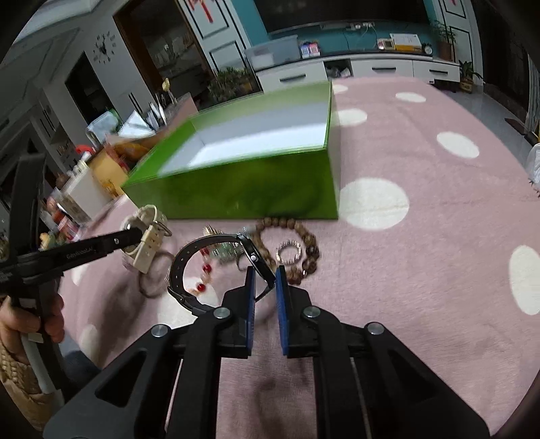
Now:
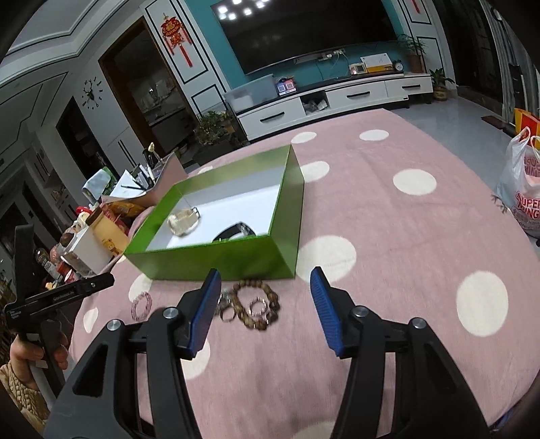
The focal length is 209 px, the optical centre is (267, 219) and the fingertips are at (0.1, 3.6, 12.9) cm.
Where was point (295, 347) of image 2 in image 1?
[340, 307]
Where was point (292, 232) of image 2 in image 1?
[337, 165]
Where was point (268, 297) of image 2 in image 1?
[305, 240]
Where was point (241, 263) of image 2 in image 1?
[268, 198]
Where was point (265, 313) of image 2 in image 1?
[299, 260]
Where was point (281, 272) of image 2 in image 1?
[321, 212]
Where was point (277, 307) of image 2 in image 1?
[317, 253]
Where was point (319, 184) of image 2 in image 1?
[356, 128]
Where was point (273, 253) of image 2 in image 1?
[313, 186]
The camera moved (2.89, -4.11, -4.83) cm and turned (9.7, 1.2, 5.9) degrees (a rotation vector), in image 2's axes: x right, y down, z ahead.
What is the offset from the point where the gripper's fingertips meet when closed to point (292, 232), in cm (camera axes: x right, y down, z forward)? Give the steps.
Same point in image 1: (337, 165)
Lens distortion: too large to triangulate
Depth by eye ≈ 24.0 cm
Right of the camera = (x - centre x) * depth / focal length = (292 - 267) * 24.0 / 209 = 2.9 cm
Down from the camera = (y - centre y) * depth / focal length = (232 - 219) * 24.0 / 209 = 1.5 cm
From the fingertips = (right, down, depth) - fingertips = (2.9, 1.5, 24.0) - (0.1, 3.6, 12.9) = (2.8, -2.1, 11.1) cm
Between the fingers? no
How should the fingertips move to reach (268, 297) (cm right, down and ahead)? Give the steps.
Same point in image 1: (305, 240)
Lens distortion: small
Without the rotation = (305, 240) rotated by (-9.7, -1.2, -5.9) degrees = (305, 273)
Parallax in x = 305 - 268 = 37 px
Pixels from centre = 305 - 267 = 38 px
Depth = (focal length * move right - pixels from centre * move ahead) / parallax = (209 * 2.89 - 38 * (-4.83)) / 37 = (604.01 - (-183.54)) / 37 = 787.55 / 37 = 21.3 cm
Right of the camera ≈ 0.2 cm
Down from the camera ≈ 8.4 cm
From the fingertips = (right, down, depth) - fingertips = (0.2, 8.4, 21.3) - (0.1, 3.6, 12.9) = (0.1, 4.8, 8.4) cm
Between the fingers? no
